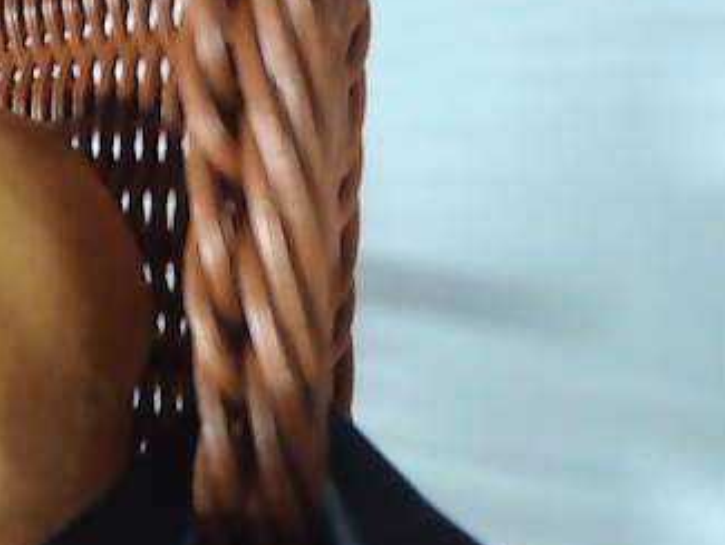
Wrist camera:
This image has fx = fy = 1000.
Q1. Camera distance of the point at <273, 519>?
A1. I'd estimate 0.099 meters.

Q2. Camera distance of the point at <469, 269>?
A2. I'd estimate 0.282 meters.

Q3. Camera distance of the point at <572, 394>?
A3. I'd estimate 0.264 meters.

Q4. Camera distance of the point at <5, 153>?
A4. I'd estimate 0.140 meters.

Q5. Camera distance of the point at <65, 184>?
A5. I'd estimate 0.144 meters.

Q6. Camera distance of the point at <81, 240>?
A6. I'd estimate 0.142 meters.

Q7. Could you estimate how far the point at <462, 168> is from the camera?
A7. 0.288 meters or so.

